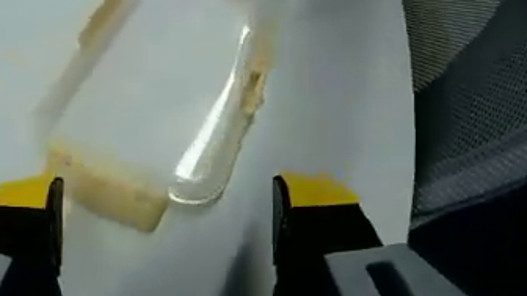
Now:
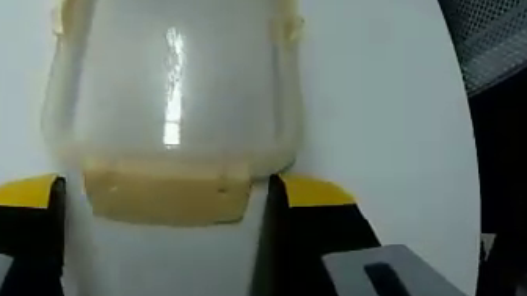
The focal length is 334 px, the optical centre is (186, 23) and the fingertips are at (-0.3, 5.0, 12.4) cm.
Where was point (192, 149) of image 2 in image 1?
[131, 160]
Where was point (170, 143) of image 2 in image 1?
[118, 151]
